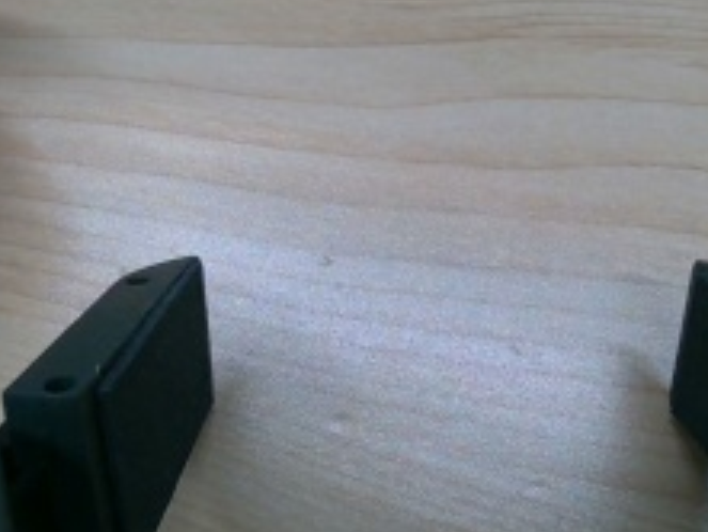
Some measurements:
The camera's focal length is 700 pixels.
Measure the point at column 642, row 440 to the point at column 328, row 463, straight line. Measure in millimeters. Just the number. 45
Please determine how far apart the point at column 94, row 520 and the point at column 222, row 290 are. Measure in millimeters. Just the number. 52
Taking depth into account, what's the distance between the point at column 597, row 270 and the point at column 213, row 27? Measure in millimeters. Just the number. 89
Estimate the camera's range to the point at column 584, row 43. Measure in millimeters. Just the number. 136
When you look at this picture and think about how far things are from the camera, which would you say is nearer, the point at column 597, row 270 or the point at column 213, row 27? point at column 597, row 270
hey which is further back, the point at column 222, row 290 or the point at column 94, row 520 point at column 222, row 290
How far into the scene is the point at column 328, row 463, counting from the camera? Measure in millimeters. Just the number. 98
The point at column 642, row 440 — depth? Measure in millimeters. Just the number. 97
